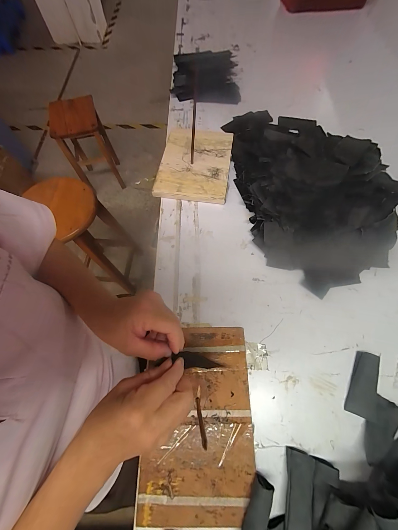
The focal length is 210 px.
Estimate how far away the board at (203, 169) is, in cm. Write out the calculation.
Endpoints: (160, 162), (229, 169)
Real span ~ 19.3 cm
Apparent span = sqrt((229 - 160)**2 + (169 - 162)**2) = 69 px
Distance from the camera = focal length * real span / apparent span = 210 * 19.3 / 69 = 58.7 cm
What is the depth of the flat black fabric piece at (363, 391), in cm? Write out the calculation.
Endpoints: (363, 351), (360, 416)
Real span ~ 11.3 cm
Apparent span = sqrt((363 - 360)**2 + (416 - 351)**2) = 65 px
Distance from the camera = focal length * real span / apparent span = 210 * 11.3 / 65 = 36.5 cm
